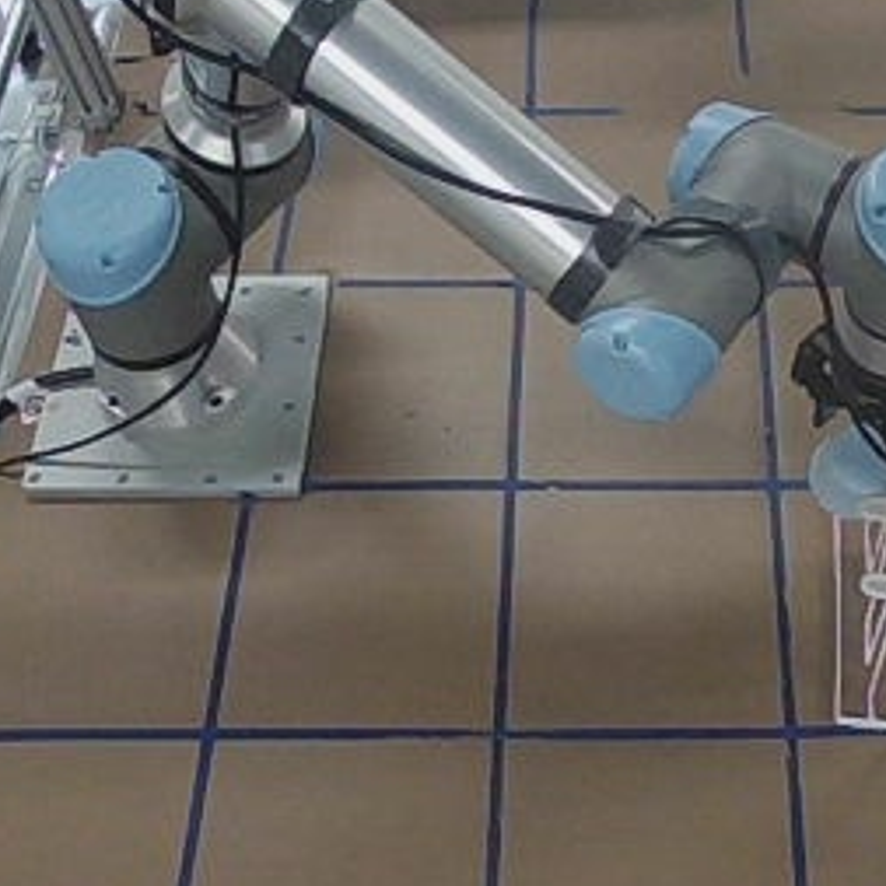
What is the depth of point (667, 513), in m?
1.17
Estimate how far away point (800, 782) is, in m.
1.04
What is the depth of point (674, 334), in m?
0.72
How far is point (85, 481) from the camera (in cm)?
117.5
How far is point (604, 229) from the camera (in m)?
0.72
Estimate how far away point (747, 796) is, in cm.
103.4
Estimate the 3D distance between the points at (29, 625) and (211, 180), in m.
0.41
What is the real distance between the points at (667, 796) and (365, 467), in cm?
41.7
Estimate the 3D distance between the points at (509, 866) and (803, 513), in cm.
40.3
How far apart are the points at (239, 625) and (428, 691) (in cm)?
17.9
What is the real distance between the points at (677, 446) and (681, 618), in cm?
17.8
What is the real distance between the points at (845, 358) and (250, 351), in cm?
60.4
